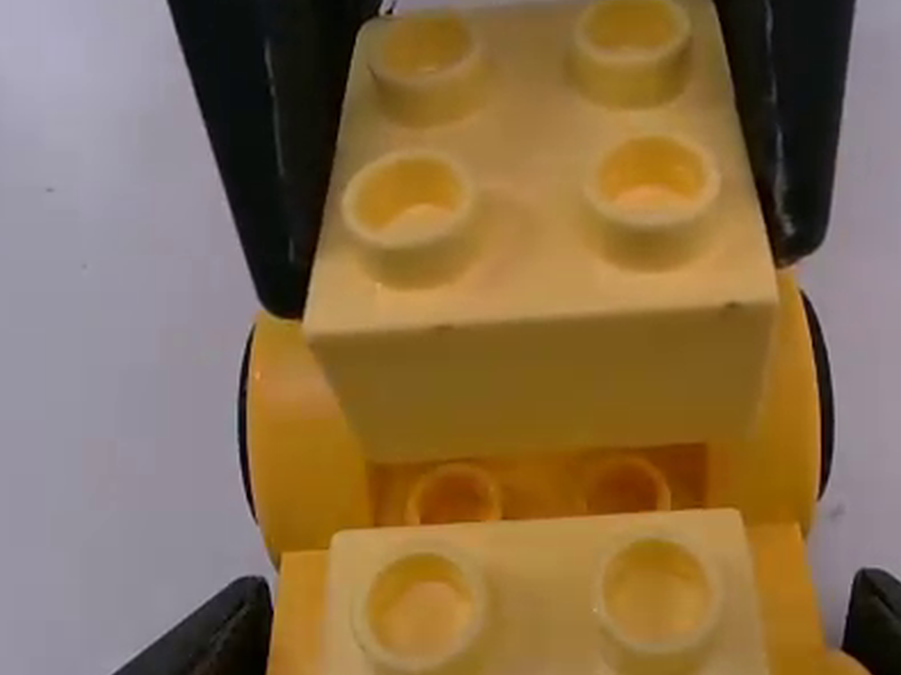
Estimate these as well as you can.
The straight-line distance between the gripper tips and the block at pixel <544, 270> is 4.9 centimetres.
